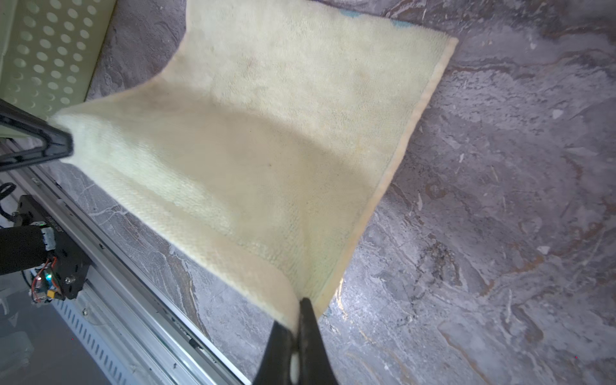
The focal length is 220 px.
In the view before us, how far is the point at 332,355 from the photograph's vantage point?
7.80 inches

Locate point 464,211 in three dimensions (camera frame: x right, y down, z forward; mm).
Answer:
(129, 16, 162)

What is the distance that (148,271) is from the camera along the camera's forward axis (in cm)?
27.8

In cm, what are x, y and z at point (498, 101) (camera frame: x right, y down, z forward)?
(14.7, -5.8, 15.4)

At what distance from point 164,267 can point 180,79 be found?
0.21m

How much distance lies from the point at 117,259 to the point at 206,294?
165mm

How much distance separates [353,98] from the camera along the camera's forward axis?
0.18 m

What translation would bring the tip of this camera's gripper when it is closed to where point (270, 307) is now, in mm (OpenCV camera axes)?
(-8, -8, -12)

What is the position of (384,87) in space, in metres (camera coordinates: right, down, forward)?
(0.073, -0.076, 0.172)

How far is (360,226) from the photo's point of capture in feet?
0.52

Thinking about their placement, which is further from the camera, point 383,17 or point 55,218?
point 55,218

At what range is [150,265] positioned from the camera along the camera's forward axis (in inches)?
10.88

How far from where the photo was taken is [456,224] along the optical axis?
164mm

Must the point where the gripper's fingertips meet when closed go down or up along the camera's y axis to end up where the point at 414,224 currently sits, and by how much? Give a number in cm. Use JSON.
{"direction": "up", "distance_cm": 2.4}

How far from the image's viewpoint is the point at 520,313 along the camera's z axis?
152 mm

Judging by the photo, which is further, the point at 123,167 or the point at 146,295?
the point at 146,295

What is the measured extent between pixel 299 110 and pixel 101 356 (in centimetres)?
42.2

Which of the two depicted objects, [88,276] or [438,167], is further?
[88,276]

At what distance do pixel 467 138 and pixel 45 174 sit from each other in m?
0.59

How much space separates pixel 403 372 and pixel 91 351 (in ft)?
1.39

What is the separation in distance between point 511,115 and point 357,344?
0.21 m

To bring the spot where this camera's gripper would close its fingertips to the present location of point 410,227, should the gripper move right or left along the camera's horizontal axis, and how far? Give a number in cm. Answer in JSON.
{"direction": "right", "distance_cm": 9.6}

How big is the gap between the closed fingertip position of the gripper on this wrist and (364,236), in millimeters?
112

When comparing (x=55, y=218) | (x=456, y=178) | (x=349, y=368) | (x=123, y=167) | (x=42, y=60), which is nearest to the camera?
(x=123, y=167)

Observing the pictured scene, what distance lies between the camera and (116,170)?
0.14 m

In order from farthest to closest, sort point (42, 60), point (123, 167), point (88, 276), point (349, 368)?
point (88, 276) → point (42, 60) → point (349, 368) → point (123, 167)

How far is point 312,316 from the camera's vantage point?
0.08 metres
